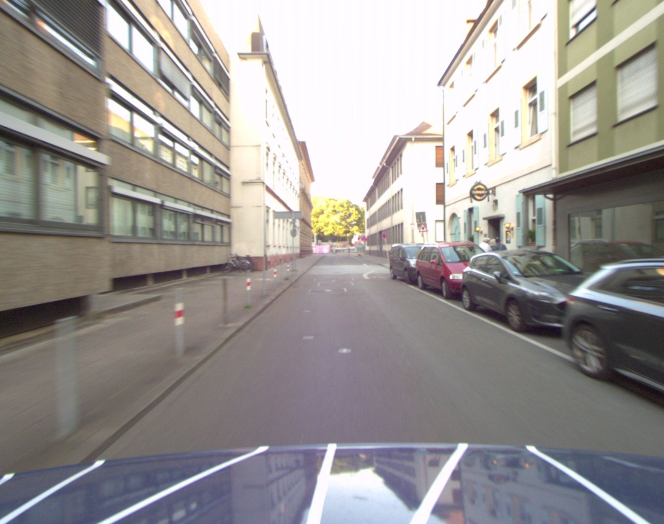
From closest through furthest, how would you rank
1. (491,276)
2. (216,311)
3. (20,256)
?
1. (20,256)
2. (491,276)
3. (216,311)

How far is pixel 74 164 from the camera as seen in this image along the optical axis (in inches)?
261

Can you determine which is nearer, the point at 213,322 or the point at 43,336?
the point at 43,336

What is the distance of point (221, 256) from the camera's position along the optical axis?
22.6 meters

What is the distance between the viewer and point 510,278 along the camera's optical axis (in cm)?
748

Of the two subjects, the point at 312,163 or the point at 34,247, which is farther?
the point at 312,163

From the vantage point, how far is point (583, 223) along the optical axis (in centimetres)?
1165

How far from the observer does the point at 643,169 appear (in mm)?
7524

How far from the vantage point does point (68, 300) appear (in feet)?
21.8

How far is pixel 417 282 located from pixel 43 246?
11.8 metres

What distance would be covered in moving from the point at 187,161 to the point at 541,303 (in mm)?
15859

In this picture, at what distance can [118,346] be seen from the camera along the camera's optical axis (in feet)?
21.4

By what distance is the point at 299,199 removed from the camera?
5215 cm

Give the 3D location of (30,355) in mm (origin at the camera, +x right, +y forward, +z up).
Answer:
(-4574, 5920, -1412)

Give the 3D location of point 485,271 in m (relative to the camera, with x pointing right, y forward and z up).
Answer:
(3.40, 8.57, -0.20)

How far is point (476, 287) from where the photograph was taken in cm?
877

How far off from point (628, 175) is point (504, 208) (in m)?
7.45

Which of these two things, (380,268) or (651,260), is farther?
(380,268)

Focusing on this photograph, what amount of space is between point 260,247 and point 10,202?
509 inches

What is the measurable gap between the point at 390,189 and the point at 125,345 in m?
42.7

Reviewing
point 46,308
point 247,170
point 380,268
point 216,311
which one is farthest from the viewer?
point 380,268

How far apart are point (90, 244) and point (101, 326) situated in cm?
192

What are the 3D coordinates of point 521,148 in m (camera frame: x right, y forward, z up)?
(6.92, 13.98, 4.15)
